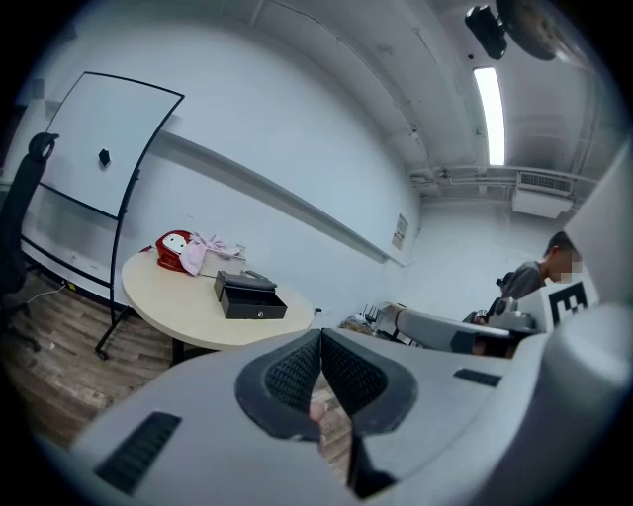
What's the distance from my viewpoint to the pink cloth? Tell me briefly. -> Somewhere near 56.3 centimeters.
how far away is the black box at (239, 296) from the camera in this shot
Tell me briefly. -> Maybe 54.7 centimeters.
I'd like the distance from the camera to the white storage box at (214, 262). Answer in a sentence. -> The white storage box at (214, 262) sits about 64.7 centimeters away.
